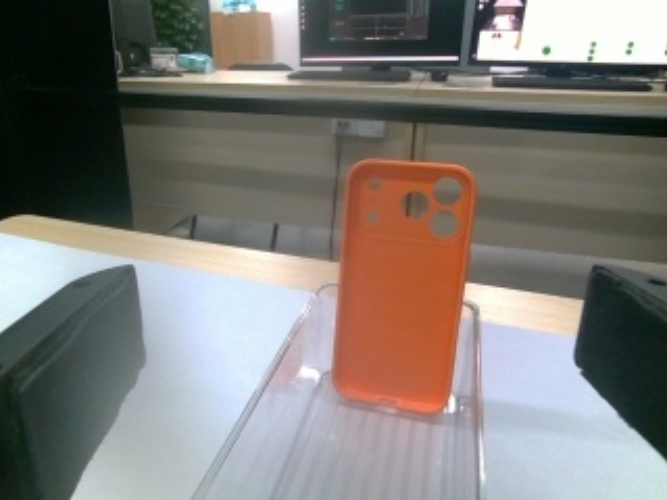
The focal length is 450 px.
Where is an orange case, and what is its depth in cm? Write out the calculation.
Pixel: (405, 223)
Endpoints: (393, 405), (413, 164)
Apparent span = sqrt((413 - 393)^2 + (405 - 164)^2) = 242 px
Actual span ≈ 15.2 cm
Depth = focal length * actual span / apparent span = 450 * 15.2 / 242 = 28.3 cm
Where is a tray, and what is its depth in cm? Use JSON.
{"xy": [317, 444], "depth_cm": 26.5}
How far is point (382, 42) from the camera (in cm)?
165.8
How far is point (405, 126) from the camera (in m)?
1.410
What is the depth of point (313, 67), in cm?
178.6
